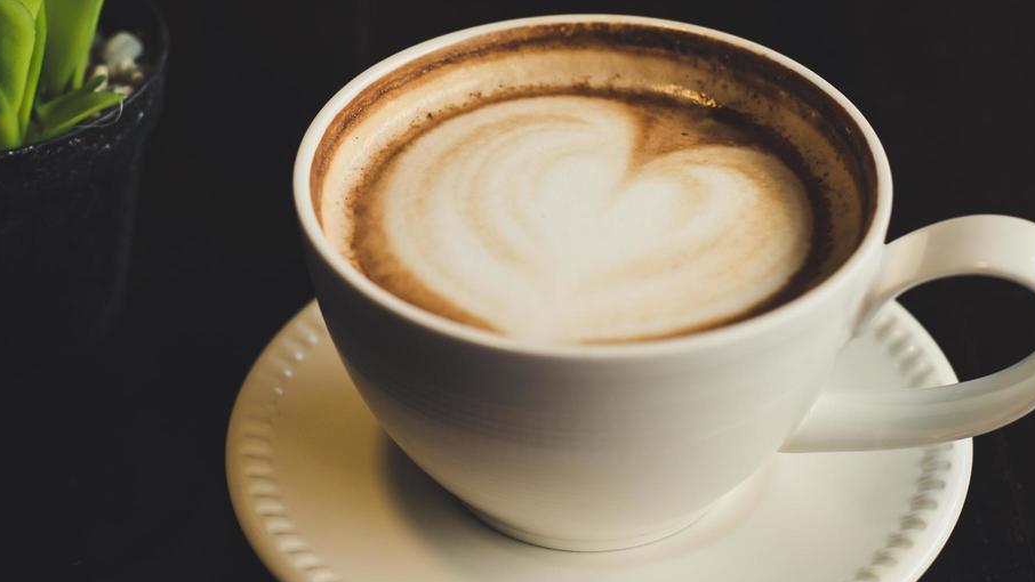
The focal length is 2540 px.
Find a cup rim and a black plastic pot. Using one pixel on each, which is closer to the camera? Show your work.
Cup rim: at (579, 350), depth ≈ 42.9 cm
Black plastic pot: at (3, 224), depth ≈ 52.8 cm
Depths: 42.9 < 52.8
Closer: cup rim
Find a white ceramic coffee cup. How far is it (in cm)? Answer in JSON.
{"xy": [672, 389], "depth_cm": 43.5}
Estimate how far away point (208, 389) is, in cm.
54.4
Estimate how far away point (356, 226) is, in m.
0.49
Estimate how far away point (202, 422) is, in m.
0.53
